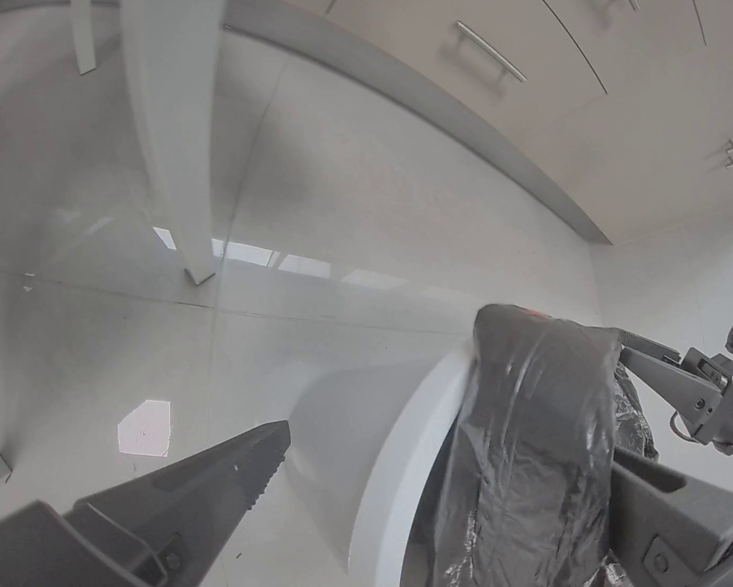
(1) Where along the depth axis is the surface at (504, 285), counting from the camera (mm)? No need to be exact. Number only.
Solution: 553
(2) Where along the depth axis is the surface at (168, 237), counting from the camera (mm)? No need to be exact. Number only.
Solution: 276
(3) Where along the depth axis is the surface at (293, 505), counting from the camera (mm)? No need to be exact. Number only.
Solution: 268
(4) Where along the depth axis is the surface at (295, 522), counting from the camera (mm)? No need to be exact. Number only.
Solution: 263
